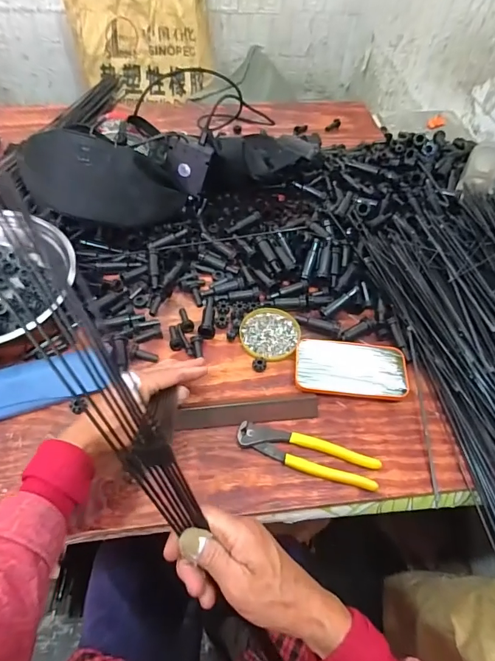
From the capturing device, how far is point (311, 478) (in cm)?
47.1

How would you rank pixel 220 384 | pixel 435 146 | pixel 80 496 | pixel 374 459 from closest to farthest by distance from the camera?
1. pixel 80 496
2. pixel 374 459
3. pixel 220 384
4. pixel 435 146

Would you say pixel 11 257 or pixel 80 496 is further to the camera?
pixel 11 257

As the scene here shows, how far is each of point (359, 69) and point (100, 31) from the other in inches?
36.95

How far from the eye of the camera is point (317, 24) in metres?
1.612

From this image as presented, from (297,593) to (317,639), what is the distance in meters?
0.032

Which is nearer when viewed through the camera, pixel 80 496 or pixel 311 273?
pixel 80 496

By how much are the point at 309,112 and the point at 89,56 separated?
92.9cm

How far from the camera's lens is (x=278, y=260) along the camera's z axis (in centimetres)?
64.0

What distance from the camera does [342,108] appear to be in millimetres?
1000

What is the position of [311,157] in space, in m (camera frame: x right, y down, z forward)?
(0.120, -0.324, 0.778)

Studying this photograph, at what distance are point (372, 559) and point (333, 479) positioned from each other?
83.0cm

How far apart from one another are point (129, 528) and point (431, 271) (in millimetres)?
532

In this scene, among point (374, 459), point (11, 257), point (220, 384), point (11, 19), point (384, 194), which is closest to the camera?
point (374, 459)

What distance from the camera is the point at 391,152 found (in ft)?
2.729

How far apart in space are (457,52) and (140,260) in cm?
96.8

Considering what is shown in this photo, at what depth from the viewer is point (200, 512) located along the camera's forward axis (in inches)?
13.72

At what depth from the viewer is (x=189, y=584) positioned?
341 mm

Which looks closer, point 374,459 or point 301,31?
point 374,459

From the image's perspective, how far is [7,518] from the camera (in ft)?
1.115

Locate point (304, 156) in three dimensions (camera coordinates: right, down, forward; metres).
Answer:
(0.107, -0.327, 0.780)

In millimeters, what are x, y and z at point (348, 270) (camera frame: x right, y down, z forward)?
(153, -91, 633)

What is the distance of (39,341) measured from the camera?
1.690ft
